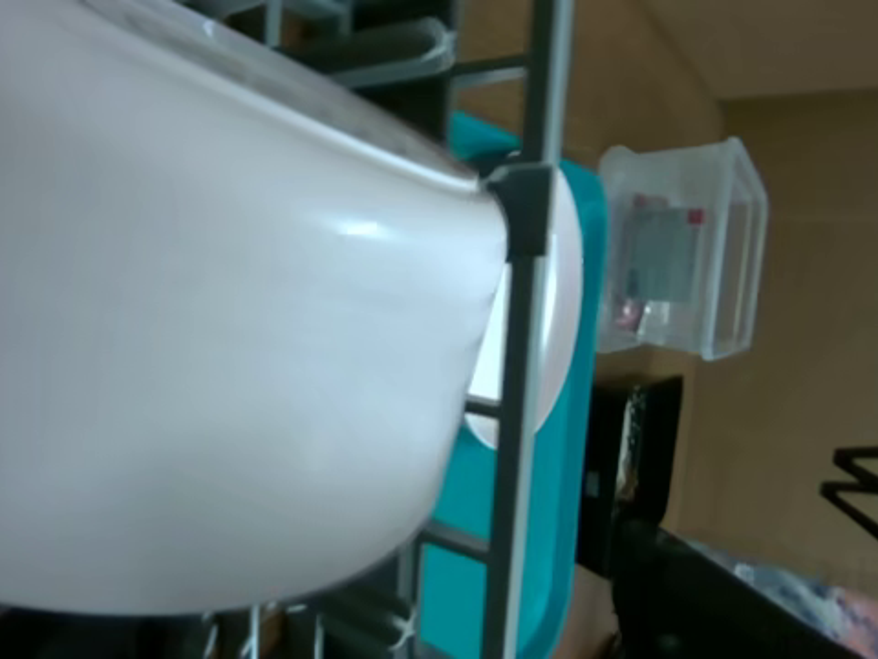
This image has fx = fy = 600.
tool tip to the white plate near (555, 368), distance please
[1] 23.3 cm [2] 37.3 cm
2
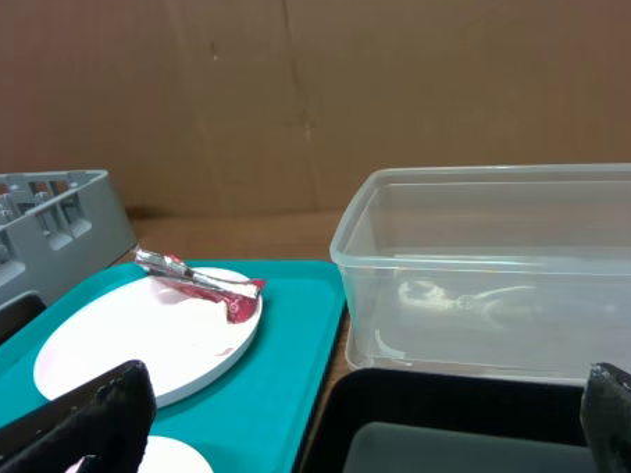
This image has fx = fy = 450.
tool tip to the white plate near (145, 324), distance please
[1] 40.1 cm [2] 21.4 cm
1
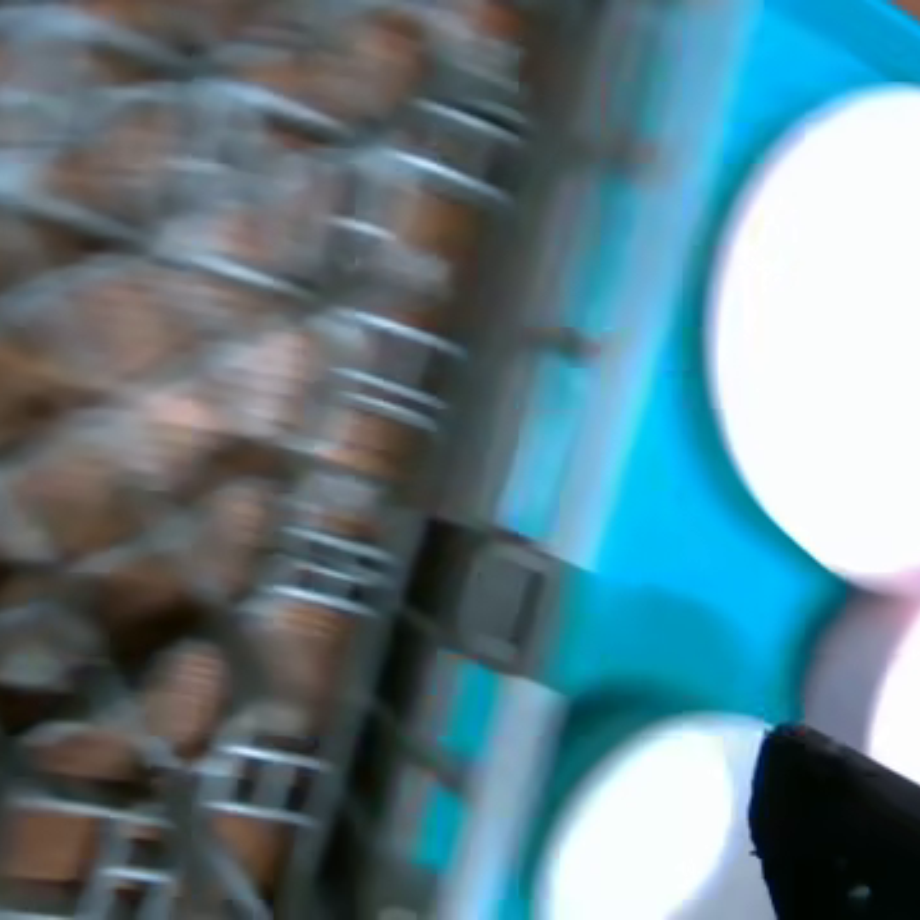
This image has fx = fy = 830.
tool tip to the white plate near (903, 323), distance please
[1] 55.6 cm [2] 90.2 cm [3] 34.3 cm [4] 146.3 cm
3
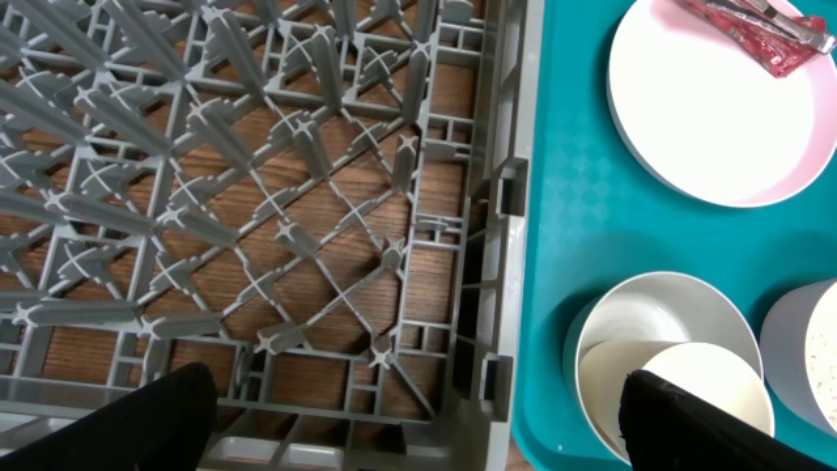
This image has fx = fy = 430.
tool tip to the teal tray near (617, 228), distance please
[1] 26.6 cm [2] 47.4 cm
1
